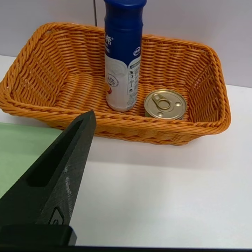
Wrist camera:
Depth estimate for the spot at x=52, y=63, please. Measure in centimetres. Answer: 40.0
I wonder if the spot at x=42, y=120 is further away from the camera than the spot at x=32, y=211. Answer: yes
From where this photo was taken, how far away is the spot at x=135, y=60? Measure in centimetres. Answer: 30.9
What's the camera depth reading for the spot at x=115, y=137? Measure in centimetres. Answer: 37.3
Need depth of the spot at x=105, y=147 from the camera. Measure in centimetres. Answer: 36.8
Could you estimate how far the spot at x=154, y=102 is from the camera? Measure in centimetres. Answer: 35.8
